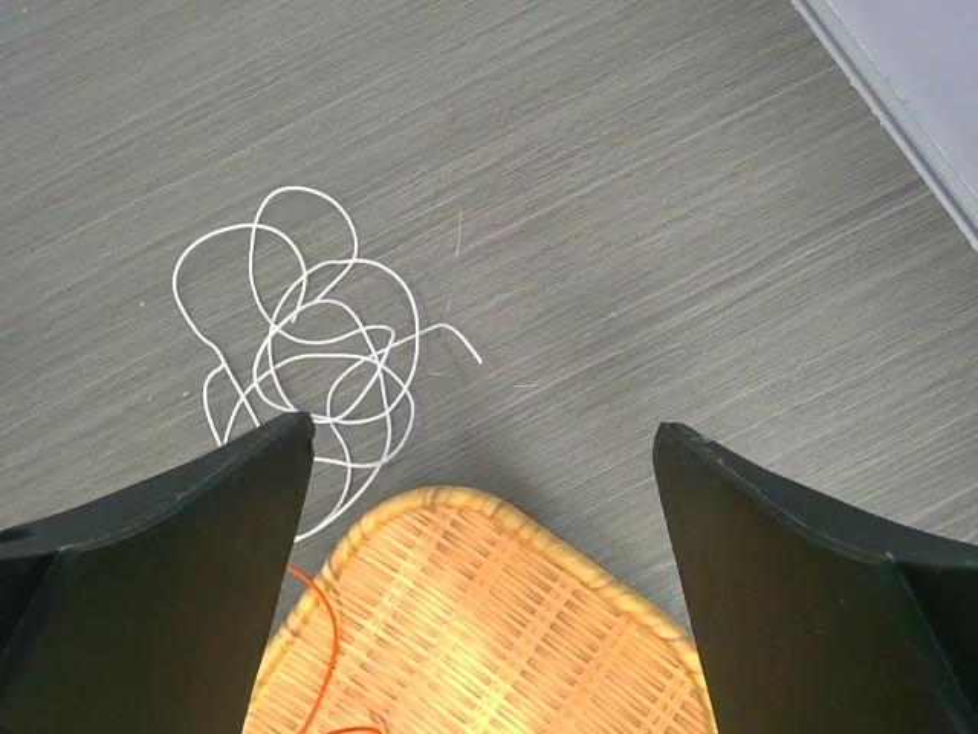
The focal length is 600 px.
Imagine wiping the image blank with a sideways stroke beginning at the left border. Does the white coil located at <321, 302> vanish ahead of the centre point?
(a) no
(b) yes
b
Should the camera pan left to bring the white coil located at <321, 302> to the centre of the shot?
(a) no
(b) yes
b
